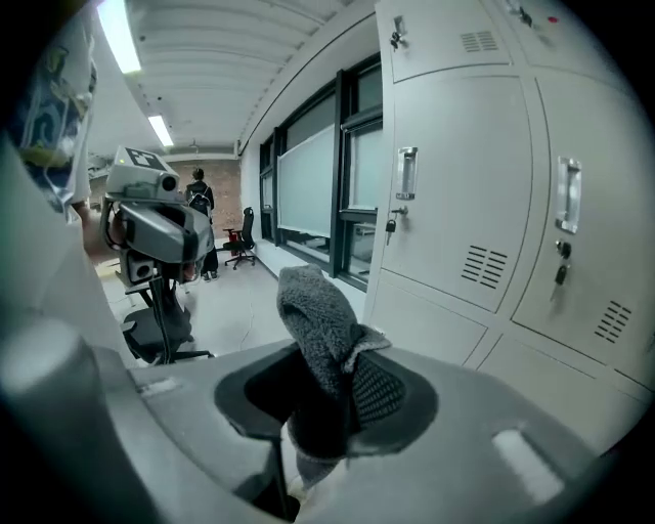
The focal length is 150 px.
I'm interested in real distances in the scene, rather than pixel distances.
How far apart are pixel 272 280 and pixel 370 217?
1709 mm

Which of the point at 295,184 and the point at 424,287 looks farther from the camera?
the point at 295,184

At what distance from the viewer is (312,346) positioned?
0.270 ft

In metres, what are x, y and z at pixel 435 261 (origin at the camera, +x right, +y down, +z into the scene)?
(0.203, -0.001, 0.257)

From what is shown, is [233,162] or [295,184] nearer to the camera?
[295,184]

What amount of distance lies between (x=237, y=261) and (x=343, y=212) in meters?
2.364

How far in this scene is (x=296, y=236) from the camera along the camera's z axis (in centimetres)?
271.8

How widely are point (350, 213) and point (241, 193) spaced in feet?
11.452

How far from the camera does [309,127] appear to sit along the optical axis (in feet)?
5.363

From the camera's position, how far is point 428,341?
0.932 ft

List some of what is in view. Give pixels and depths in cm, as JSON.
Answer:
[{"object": "locker doors", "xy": [462, 204], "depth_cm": 20.1}, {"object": "cloth", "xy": [315, 317], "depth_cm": 8.4}]

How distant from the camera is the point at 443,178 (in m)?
0.214

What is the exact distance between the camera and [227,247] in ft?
8.889

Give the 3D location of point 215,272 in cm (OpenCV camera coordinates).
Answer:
(-187.8, 17.6, 224.2)

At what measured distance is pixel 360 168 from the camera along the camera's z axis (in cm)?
121.7

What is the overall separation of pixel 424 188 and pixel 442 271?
0.159 meters

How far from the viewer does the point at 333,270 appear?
1.588m

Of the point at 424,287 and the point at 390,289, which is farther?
the point at 390,289
